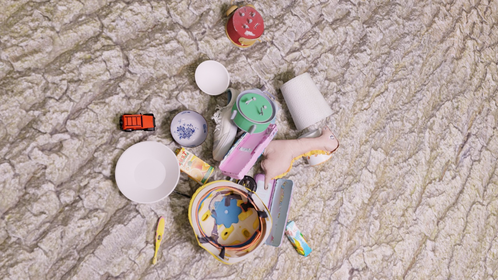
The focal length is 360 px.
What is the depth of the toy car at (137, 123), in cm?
101.2
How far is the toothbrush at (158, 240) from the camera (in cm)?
101.3
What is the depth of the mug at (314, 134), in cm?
121.3
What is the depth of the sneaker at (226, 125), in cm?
109.8
